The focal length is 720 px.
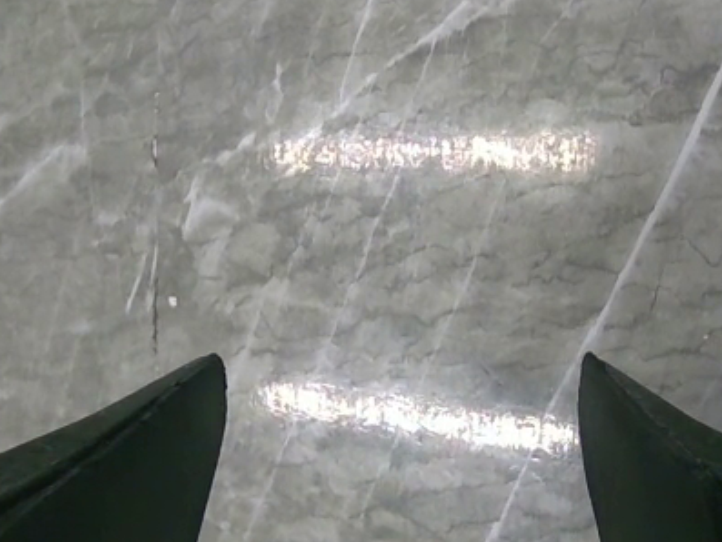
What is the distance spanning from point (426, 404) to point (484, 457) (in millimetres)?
24

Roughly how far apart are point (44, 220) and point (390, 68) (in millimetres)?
160

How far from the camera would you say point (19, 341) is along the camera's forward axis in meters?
0.308

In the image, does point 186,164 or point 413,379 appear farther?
point 186,164

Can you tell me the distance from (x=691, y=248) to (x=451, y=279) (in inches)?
2.72

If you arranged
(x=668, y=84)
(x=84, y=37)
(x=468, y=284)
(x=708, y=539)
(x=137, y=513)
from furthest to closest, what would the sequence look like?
(x=84, y=37)
(x=468, y=284)
(x=668, y=84)
(x=137, y=513)
(x=708, y=539)

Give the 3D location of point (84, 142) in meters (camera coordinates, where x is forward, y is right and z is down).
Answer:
(0.283, -0.105, -0.049)

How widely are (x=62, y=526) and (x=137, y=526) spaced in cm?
2.2

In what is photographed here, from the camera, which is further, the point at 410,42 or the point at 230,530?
the point at 230,530

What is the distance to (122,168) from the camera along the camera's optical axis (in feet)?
0.903

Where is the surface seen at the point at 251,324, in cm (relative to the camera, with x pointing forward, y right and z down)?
(25.2, -3.7, 1.9)

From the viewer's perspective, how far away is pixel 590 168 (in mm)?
194

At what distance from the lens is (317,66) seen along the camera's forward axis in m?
0.233

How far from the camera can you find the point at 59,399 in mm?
299

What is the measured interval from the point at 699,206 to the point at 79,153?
224mm

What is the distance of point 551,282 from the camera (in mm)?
201

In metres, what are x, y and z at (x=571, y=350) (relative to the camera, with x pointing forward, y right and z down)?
(0.200, 0.060, 0.023)

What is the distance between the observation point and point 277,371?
0.248 metres

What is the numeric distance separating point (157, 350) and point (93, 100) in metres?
0.097

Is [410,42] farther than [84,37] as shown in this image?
No

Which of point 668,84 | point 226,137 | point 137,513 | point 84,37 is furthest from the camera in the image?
point 84,37

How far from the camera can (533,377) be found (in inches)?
8.08

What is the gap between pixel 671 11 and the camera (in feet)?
0.598
